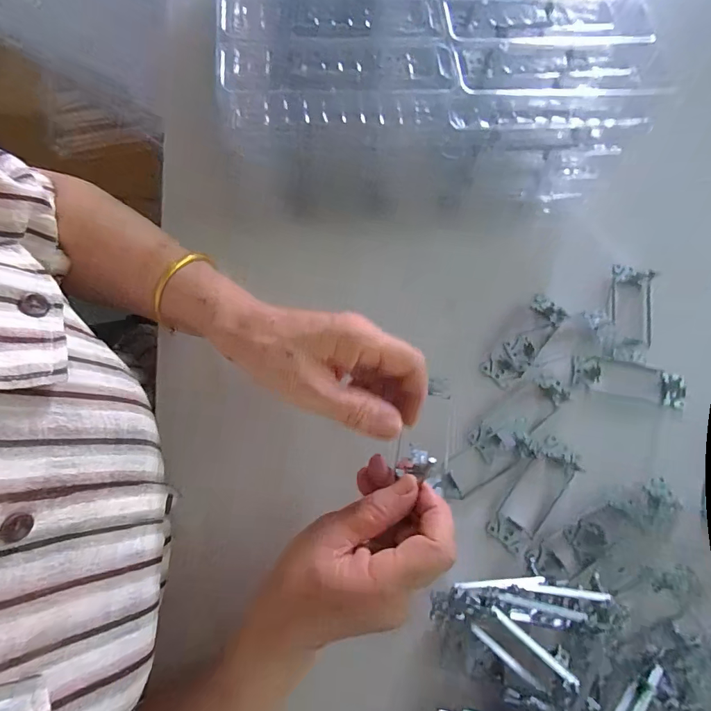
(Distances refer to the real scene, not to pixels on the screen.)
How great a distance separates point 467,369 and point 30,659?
344mm

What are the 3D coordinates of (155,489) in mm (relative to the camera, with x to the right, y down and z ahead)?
(-123, 82, 250)

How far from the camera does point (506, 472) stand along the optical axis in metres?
0.358

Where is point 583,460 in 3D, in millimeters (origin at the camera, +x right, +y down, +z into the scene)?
(202, 93, 361)

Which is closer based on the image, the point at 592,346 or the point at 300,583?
the point at 300,583

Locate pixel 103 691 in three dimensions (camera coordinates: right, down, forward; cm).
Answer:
(-11.9, 16.0, 19.3)

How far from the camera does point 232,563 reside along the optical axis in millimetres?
325

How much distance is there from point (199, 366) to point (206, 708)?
241 millimetres

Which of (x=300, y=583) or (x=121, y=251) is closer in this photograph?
(x=300, y=583)

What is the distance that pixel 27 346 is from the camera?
198mm

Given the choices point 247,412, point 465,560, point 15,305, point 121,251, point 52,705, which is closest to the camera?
point 52,705

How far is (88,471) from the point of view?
210 mm

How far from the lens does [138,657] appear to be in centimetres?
21.3

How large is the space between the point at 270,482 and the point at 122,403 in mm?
165

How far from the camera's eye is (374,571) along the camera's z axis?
0.763 ft

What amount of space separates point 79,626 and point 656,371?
1.547ft

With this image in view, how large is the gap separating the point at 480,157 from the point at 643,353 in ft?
0.787

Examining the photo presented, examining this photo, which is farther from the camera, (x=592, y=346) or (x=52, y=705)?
(x=592, y=346)

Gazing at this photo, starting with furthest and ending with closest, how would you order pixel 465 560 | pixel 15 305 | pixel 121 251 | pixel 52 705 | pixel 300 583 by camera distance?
pixel 465 560 > pixel 121 251 > pixel 300 583 > pixel 15 305 > pixel 52 705

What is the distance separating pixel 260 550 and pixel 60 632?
161mm

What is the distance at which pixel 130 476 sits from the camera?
0.231 meters

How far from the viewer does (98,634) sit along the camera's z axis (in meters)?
0.199

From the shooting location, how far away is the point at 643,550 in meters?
0.335
